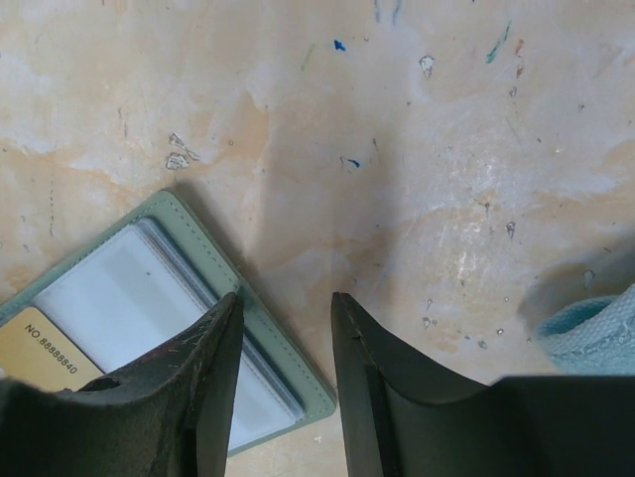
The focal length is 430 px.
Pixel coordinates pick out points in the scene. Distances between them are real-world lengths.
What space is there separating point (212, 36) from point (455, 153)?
3.22 inches

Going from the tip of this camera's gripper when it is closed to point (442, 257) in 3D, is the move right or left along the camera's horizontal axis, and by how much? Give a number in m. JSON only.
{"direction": "right", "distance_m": 0.051}

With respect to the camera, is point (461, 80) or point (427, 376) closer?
point (427, 376)

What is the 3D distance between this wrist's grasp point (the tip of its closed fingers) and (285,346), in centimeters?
2.0

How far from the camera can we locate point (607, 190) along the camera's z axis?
0.427ft

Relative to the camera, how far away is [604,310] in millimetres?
122

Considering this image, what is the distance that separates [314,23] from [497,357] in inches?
4.92

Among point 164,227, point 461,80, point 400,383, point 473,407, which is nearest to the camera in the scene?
point 473,407

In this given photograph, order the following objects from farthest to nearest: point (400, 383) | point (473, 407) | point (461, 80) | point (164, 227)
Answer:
point (164, 227) → point (461, 80) → point (400, 383) → point (473, 407)

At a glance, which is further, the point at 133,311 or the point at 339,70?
the point at 133,311

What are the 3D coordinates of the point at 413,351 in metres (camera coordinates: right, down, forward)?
(0.021, 0.024, 0.094)

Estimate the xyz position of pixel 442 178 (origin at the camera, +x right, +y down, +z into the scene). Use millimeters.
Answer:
(38, -19, 134)

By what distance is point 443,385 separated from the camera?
72mm

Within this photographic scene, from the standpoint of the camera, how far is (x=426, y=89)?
0.416 ft

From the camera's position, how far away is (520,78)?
123 millimetres

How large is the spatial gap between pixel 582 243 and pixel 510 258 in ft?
0.07

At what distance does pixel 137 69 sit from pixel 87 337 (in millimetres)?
99

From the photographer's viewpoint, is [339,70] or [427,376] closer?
[427,376]

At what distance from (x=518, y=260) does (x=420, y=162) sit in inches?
1.78

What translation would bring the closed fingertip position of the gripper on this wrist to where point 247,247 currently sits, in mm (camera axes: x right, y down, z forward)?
(-14, -18, 1)

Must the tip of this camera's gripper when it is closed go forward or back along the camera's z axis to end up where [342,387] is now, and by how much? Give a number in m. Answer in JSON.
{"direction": "back", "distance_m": 0.034}

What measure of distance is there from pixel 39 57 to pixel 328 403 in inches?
6.25

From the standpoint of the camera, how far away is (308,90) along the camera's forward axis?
13.1 centimetres

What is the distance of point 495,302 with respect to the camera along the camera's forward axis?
0.14 metres

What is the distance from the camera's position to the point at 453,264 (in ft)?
0.47

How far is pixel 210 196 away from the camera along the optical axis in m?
0.14

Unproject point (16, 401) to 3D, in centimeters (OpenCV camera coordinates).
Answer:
(-2.3, 1.3, 3.2)
